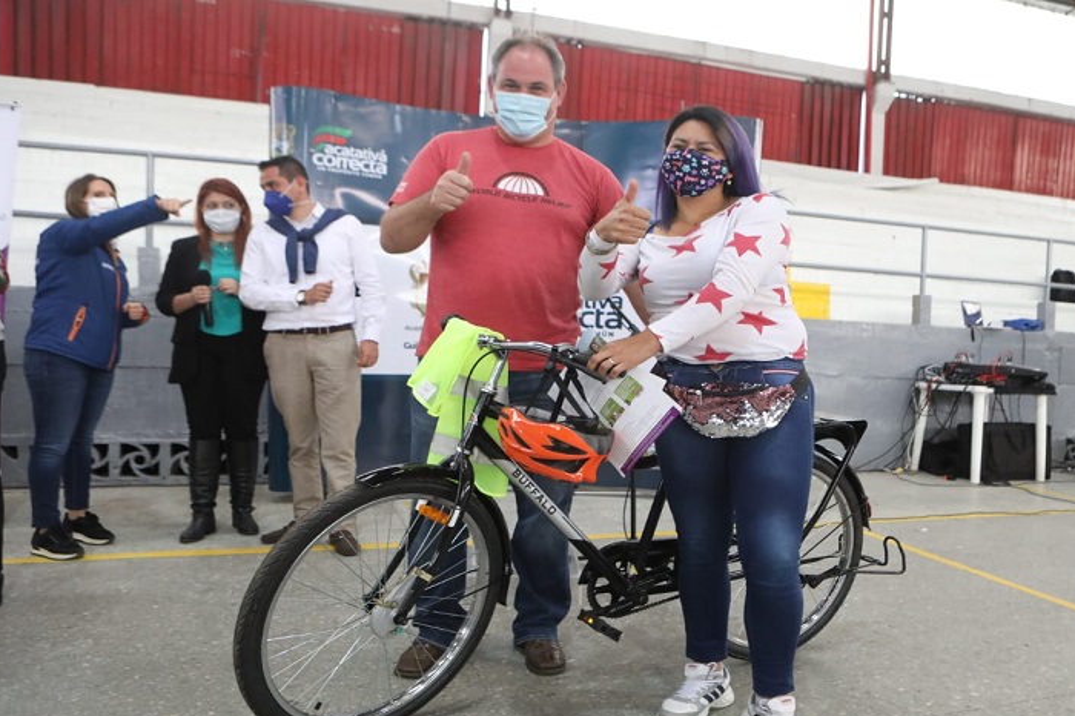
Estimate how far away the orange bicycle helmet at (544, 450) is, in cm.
204.7
